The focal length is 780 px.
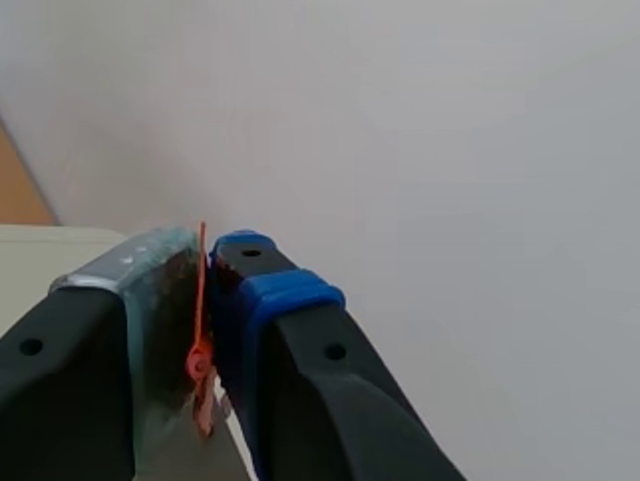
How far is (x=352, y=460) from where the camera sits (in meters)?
0.071

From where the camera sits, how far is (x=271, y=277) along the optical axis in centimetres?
10.6

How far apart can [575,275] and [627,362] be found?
0.249ft

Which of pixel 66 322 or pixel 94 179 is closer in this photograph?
pixel 66 322

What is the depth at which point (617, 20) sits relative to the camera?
1.963ft

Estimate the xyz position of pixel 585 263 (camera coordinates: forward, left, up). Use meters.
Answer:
(0.615, -0.206, -0.018)

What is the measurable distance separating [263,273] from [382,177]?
0.616m

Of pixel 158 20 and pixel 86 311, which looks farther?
pixel 158 20

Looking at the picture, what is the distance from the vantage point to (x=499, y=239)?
654 millimetres

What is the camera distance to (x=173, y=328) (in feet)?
0.382

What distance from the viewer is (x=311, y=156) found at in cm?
76.4

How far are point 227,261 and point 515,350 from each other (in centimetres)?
56.7

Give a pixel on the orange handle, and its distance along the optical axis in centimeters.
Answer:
(201, 356), 12.1 centimeters

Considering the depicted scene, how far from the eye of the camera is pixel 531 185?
2.096 ft

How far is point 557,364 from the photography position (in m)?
0.627

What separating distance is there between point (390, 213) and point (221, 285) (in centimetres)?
60.3

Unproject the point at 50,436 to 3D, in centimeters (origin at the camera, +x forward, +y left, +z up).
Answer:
(8.3, 2.9, -2.1)

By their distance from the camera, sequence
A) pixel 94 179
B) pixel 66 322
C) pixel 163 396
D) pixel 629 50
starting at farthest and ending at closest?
pixel 94 179 → pixel 629 50 → pixel 163 396 → pixel 66 322
